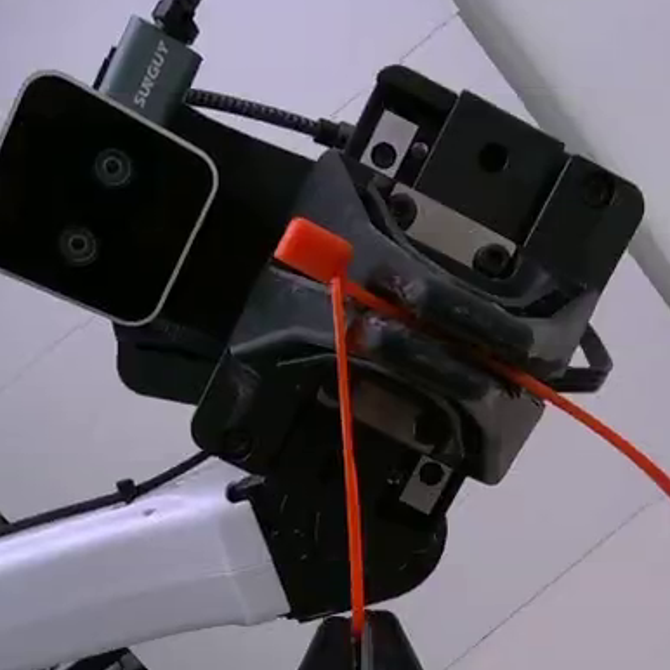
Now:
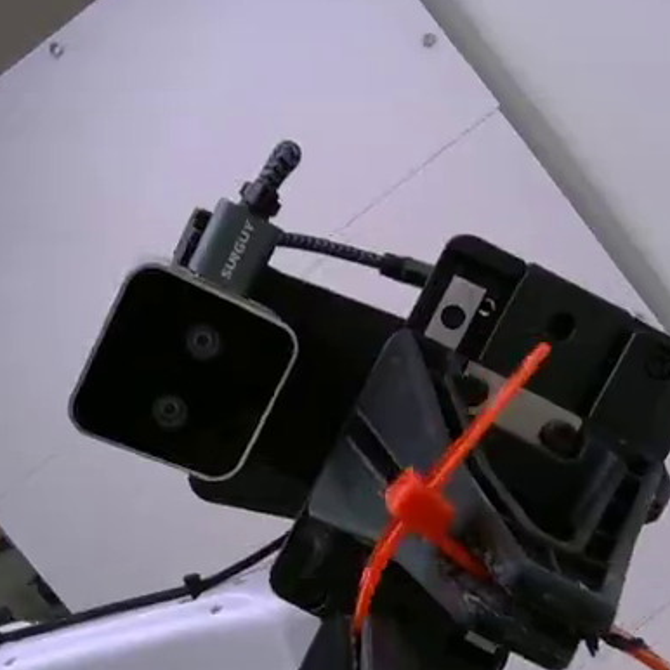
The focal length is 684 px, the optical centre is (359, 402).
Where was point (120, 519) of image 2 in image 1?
[76, 452]
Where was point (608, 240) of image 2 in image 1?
hidden
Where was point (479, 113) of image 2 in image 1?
[438, 19]
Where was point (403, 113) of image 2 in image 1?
[356, 19]
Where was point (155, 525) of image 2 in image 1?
[112, 457]
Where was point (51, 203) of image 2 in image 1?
out of view
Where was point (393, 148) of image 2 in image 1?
[346, 58]
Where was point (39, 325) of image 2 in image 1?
out of view
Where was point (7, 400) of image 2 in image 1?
out of view
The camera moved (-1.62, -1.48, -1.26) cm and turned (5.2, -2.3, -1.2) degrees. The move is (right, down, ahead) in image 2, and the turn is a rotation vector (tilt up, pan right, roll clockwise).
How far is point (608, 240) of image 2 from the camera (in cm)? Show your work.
In image 1: hidden, so can't triangulate
Depth ≈ 83.0 cm
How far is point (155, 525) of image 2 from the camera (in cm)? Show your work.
In image 1: (112, 457)
Lens distortion: small
With the camera's turn undone = (112, 457) rotated by (-5.2, 2.3, 1.2) degrees = (138, 514)
Shift in x = 138 - 155 = -17 px
Pixels from centre = 138 - 359 = -221 px
Depth = (focal length · move right - pixels from centre · move ahead) / shift = (684 · (-1.62) - (-221) · (-1.26)) / (-17) = (-1108.08 - 278.46) / (-17) = -1386.54 / (-17) = 81.6 cm
